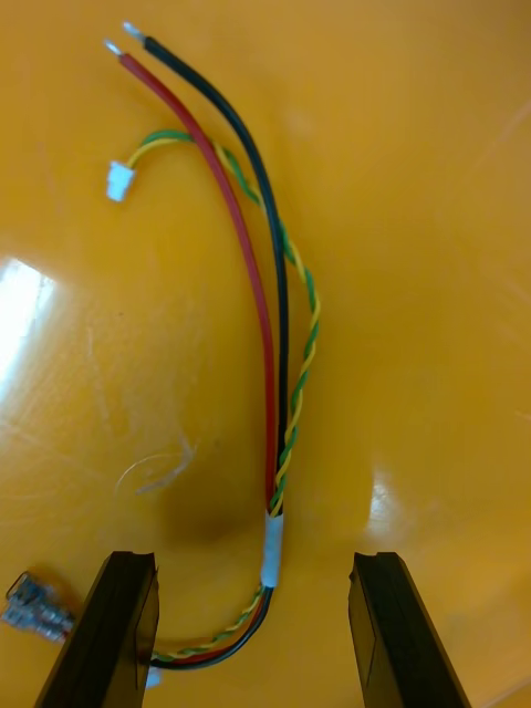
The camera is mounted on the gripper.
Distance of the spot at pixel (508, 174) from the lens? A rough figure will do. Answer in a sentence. The depth of the spot at pixel (508, 174) is 3 in.
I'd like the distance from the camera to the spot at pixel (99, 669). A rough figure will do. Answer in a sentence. The image puts the spot at pixel (99, 669) at a depth of 3 in.
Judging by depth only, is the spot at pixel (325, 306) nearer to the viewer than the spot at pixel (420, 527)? Yes.
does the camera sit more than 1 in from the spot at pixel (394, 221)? Yes.
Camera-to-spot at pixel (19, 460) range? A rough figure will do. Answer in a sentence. The spot at pixel (19, 460) appears at a camera distance of 4 in.
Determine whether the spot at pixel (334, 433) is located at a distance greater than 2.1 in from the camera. Yes.
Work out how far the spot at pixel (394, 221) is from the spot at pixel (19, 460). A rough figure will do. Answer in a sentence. The actual distance between the spot at pixel (394, 221) and the spot at pixel (19, 460) is close to 4 in.
